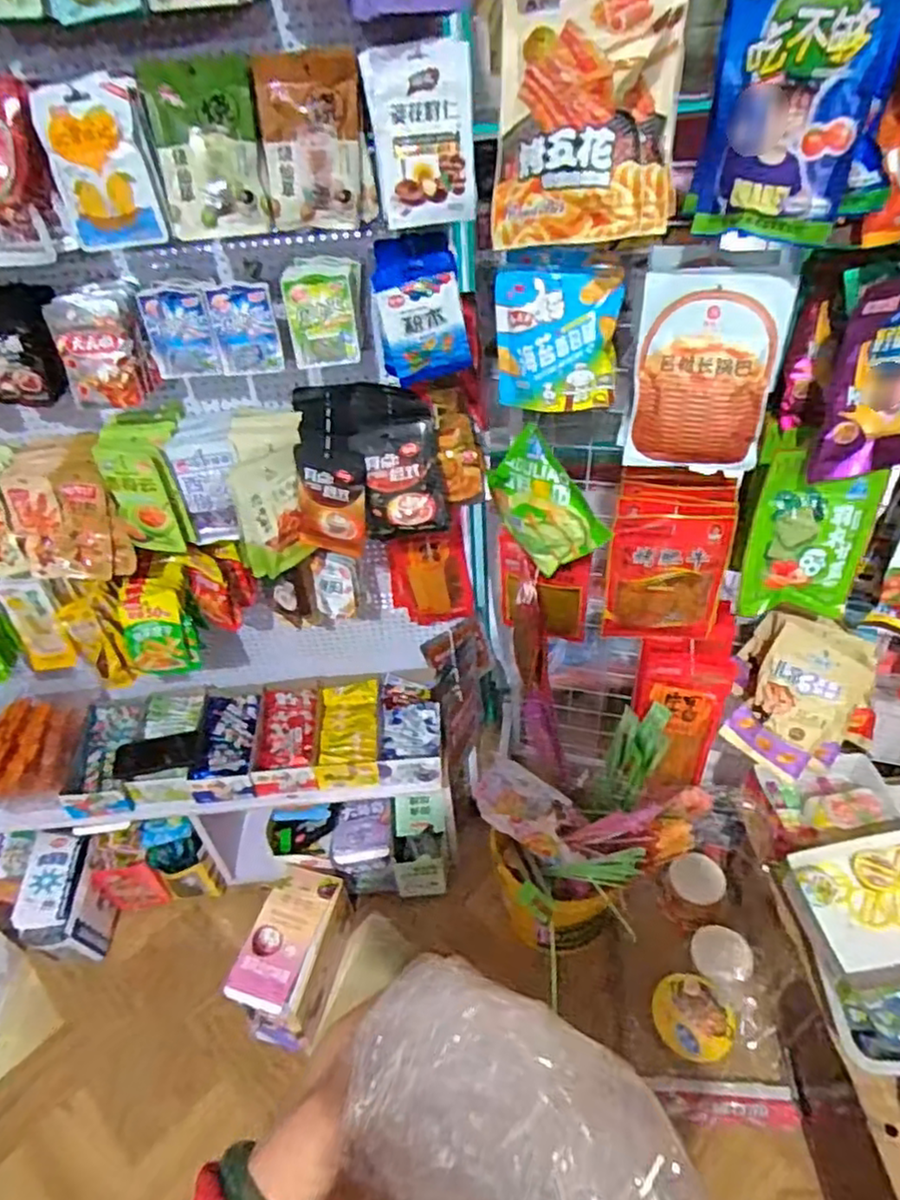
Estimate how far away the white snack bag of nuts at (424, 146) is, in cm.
76.8
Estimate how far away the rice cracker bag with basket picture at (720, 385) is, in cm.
82.8
